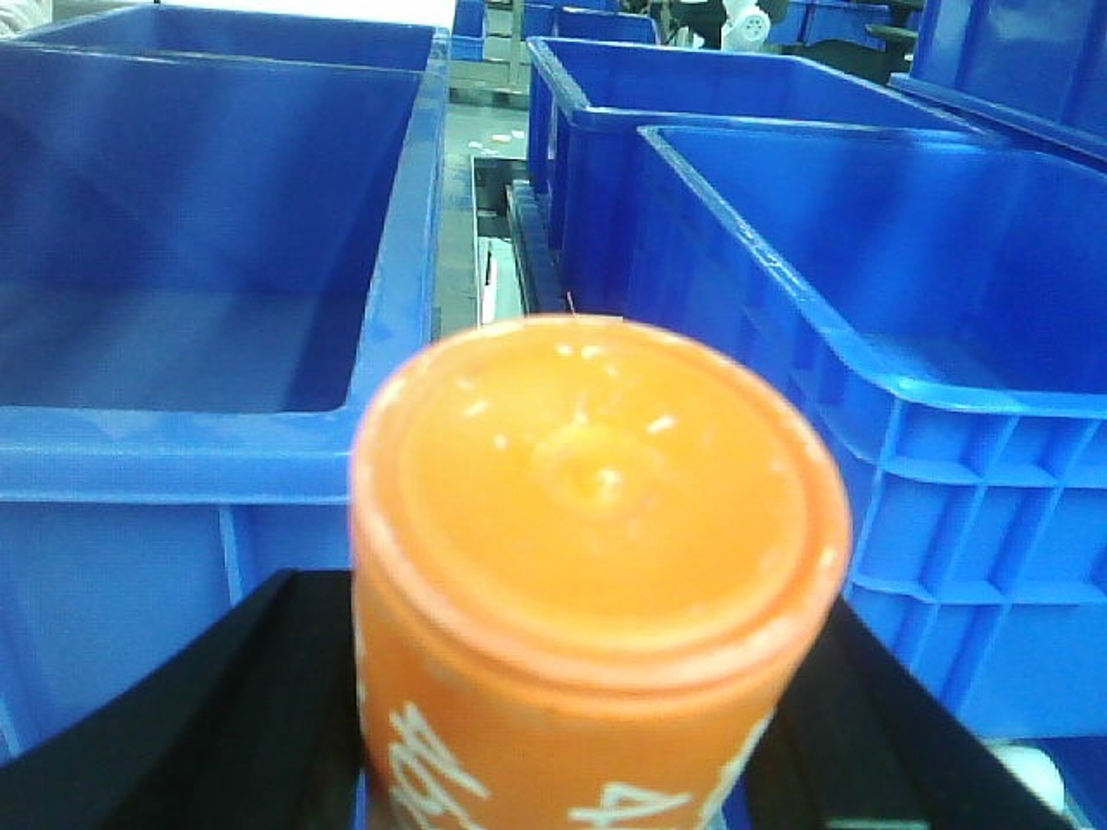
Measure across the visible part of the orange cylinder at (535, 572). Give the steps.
Real size ≈ 4.4 cm
Endpoints: (353, 572), (844, 572)
Apparent size = 844 - 353 = 491 px
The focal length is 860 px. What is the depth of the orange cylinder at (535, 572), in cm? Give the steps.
Depth = focal length * real size / apparent size = 860 * 4.4 / 491 = 7.7 cm
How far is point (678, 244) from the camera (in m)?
0.501
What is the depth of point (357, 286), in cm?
65.6
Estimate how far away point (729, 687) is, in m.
0.070
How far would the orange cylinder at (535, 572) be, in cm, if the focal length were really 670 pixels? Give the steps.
Depth = focal length * real size / apparent size = 670 * 4.4 / 491 = 6.0 cm
